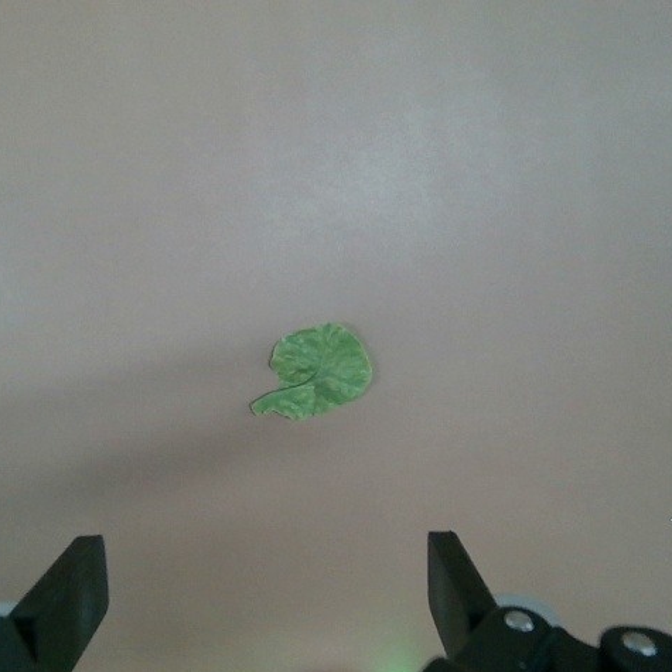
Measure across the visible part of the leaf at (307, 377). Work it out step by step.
Actual size ≈ 9.9 cm
Endpoints: (293, 333), (319, 412)
Size in pixels = √((319 - 293)² + (412 - 333)²) = 83 px
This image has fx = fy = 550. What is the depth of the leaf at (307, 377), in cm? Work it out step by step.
Depth = focal length · actual size / size in pixels = 550 · 9.9 / 83 = 65.6 cm
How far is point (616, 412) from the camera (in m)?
0.657
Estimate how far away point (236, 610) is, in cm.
70.2
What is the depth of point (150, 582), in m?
0.694
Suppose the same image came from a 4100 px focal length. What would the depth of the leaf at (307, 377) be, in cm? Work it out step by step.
Depth = focal length · actual size / size in pixels = 4100 · 9.9 / 83 = 489.0 cm
